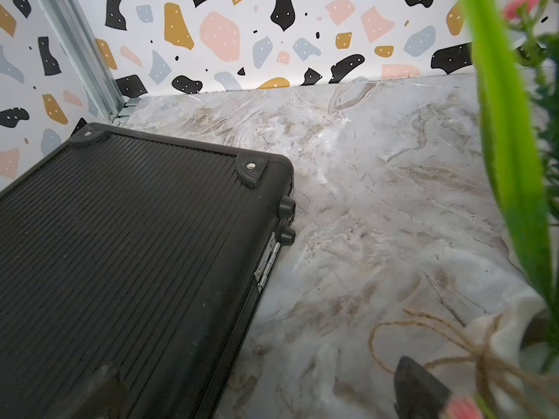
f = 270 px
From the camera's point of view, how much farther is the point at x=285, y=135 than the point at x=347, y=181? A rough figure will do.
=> 2 inches
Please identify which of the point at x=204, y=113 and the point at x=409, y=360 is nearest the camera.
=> The point at x=409, y=360
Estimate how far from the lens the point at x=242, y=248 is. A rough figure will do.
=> 6 inches
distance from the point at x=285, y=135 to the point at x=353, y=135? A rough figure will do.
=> 3 inches
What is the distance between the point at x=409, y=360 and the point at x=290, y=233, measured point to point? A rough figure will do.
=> 5 inches
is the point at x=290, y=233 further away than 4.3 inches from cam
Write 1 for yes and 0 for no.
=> 1
